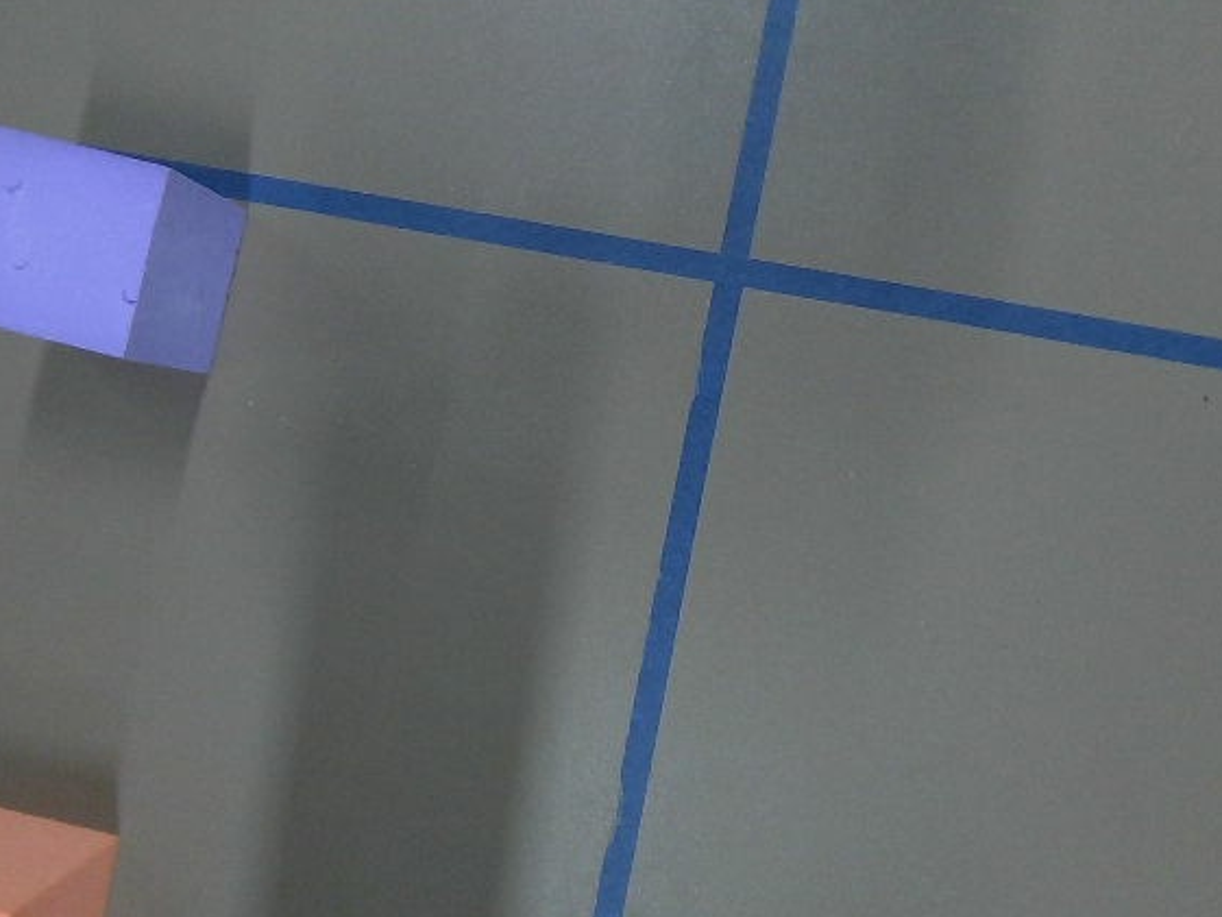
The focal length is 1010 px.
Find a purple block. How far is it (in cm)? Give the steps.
Position in the image: (90, 249)
Endpoints: (74, 346), (120, 155)
Span in the image = sqrt((120 - 74)^2 + (346 - 155)^2) = 196 px
True span: about 6.0 cm
Depth = focal length * true span / span in the image = 1010 * 6.0 / 196 = 30.9 cm
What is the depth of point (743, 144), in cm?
35.3
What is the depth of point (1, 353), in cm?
36.9
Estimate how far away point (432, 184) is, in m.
0.360
